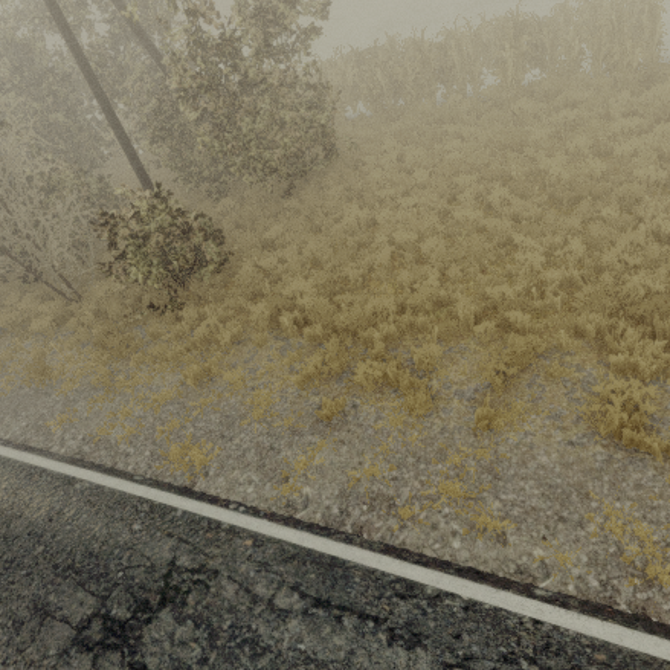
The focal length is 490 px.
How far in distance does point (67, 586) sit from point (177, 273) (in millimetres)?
6990

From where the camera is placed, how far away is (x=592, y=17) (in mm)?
13847

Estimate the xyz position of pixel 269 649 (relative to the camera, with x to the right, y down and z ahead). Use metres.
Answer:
(-0.71, 3.33, 5.32)

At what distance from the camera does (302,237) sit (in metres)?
11.5

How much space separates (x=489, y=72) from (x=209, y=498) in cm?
1641

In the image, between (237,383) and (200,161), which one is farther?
(200,161)

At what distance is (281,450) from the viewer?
292 inches

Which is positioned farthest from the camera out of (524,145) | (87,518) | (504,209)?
(524,145)

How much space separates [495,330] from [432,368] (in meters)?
1.28

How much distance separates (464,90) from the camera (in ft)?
51.0

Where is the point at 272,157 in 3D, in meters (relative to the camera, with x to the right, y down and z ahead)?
(-1.47, -4.14, 11.20)

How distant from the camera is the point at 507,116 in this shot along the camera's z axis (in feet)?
41.1

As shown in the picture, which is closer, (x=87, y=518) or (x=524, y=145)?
(x=87, y=518)

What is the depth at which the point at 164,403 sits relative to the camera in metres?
9.01

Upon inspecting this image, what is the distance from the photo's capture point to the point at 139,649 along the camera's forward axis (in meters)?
5.71

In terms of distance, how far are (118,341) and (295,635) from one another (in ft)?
23.4

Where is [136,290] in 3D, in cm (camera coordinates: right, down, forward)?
(-498, -113, 1211)

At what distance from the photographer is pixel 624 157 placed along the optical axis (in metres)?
9.98

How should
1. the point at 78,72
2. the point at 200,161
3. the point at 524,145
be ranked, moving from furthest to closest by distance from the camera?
the point at 78,72 → the point at 200,161 → the point at 524,145

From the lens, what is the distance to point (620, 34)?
483 inches

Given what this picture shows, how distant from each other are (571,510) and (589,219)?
5979 mm

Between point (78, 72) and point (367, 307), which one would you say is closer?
point (367, 307)

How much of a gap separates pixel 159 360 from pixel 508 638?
778cm
